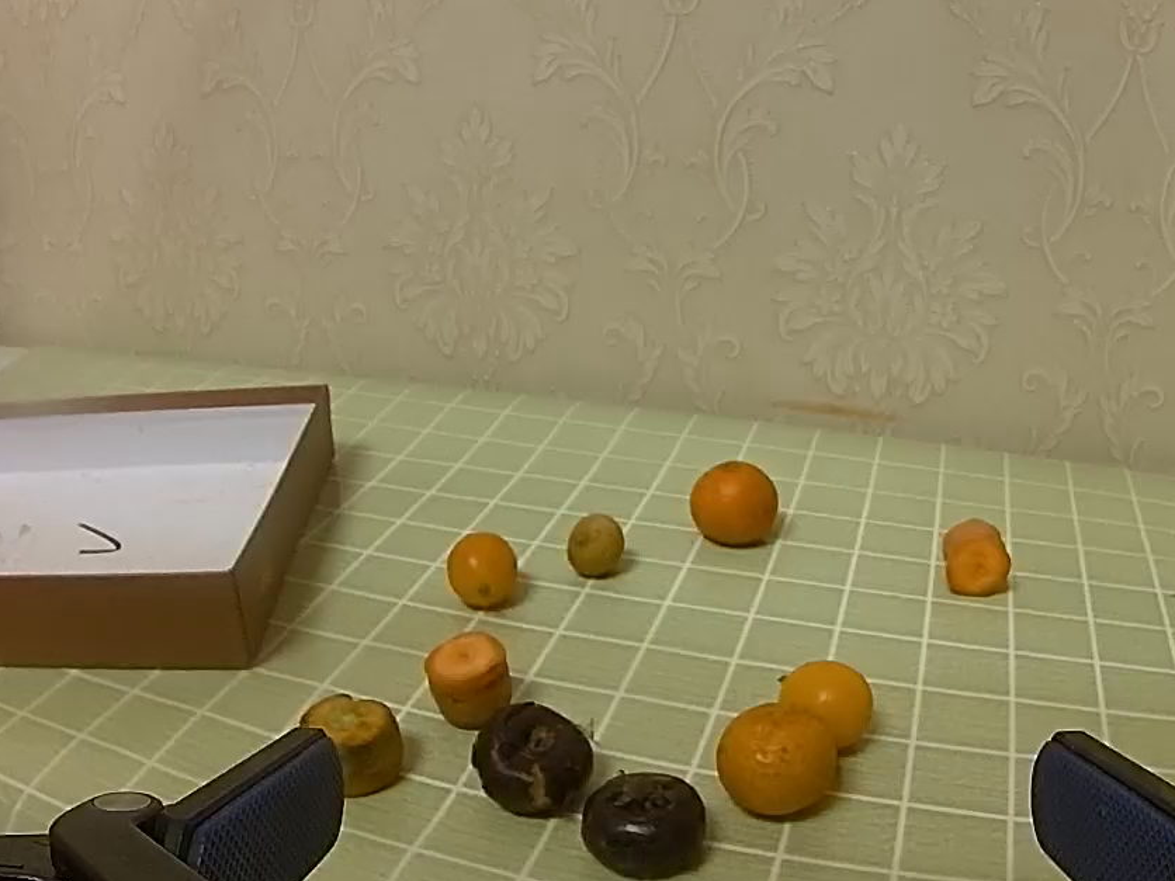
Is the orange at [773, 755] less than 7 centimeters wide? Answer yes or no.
yes
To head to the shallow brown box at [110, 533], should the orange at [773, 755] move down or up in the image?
up
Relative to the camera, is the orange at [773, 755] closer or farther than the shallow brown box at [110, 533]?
closer
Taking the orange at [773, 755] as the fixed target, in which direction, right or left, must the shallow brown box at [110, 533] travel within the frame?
right
